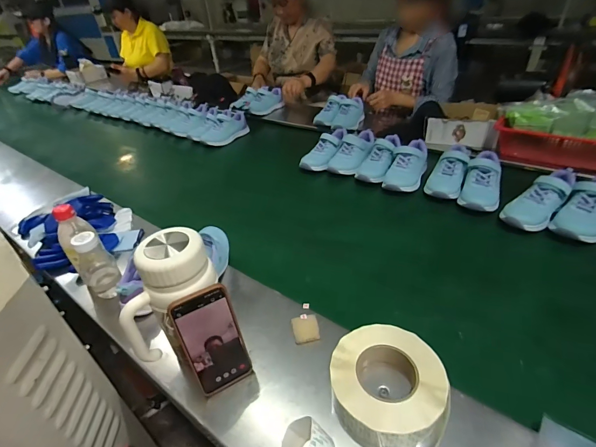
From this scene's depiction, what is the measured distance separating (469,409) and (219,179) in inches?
36.60

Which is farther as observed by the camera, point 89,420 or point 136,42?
point 136,42

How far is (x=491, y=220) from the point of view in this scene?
79.7 centimetres

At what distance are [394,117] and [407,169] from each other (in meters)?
0.617

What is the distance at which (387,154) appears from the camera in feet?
3.237

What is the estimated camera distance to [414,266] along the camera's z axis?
0.679 meters

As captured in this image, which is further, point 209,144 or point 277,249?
point 209,144

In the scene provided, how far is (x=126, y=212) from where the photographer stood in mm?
889

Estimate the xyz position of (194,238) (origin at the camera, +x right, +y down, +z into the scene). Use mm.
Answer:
(-138, 20, 439)

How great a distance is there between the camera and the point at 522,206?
751 mm

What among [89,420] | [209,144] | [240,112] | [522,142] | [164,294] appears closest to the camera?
[164,294]

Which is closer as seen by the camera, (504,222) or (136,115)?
(504,222)

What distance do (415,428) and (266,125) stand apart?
131.5 cm

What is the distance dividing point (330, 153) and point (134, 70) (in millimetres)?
1848

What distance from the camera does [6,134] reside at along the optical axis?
1.639m

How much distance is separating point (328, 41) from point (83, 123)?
1.428 m

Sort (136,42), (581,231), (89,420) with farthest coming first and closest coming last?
1. (136,42)
2. (581,231)
3. (89,420)

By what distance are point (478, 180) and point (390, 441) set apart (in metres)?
0.685

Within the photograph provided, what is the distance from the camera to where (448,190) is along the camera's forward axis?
862 mm

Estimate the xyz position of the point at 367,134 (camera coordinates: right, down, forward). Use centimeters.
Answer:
(23.5, -30.0, 111.4)

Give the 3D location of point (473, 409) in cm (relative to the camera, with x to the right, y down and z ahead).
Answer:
(22.9, 24.3, 42.9)

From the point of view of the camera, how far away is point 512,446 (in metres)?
0.387

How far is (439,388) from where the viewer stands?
0.422 m
